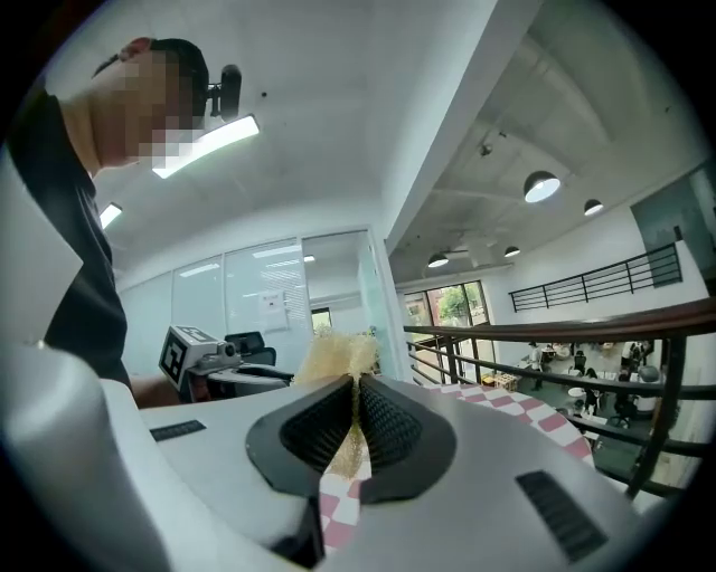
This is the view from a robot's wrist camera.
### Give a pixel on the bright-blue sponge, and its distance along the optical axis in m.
not in this picture

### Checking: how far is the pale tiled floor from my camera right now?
no pale tiled floor visible

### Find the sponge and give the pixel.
(x=336, y=360)

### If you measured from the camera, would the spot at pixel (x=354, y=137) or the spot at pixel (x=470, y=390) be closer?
the spot at pixel (x=470, y=390)

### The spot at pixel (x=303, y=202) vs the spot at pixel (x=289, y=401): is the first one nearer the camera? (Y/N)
N

